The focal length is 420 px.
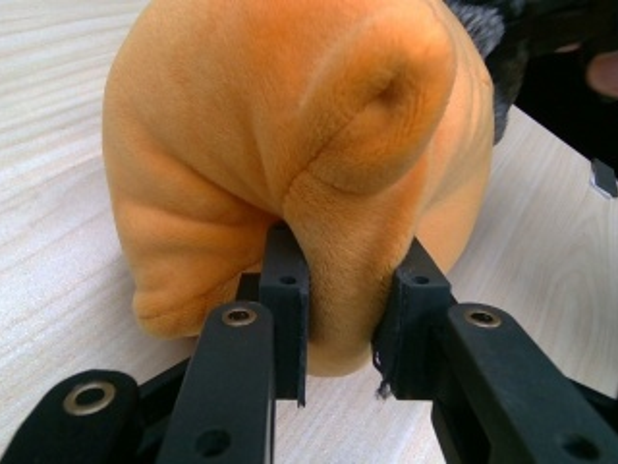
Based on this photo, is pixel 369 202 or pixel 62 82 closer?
pixel 369 202

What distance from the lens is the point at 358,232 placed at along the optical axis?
0.257 ft

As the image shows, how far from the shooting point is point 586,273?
26.8cm

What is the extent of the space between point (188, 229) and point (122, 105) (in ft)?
0.098

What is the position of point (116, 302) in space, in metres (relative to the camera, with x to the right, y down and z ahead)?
(-0.068, 0.025, 0.146)

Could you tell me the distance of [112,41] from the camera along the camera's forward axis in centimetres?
23.0

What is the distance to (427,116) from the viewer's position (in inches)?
2.61

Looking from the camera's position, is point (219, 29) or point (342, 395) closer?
point (219, 29)

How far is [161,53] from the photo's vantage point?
0.077m

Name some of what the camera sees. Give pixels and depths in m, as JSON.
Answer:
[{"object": "orange plush", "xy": [306, 145], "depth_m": 0.070}]

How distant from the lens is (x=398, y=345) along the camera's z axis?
79mm

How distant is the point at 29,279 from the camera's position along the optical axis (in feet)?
0.456

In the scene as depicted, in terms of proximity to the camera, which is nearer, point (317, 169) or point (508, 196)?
point (317, 169)

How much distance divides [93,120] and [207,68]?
0.476ft

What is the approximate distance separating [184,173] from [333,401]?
0.105 metres

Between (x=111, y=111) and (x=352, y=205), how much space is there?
0.057 meters

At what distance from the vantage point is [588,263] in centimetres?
27.6

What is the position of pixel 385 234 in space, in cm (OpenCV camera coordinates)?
(1.4, 0.1, 7.9)
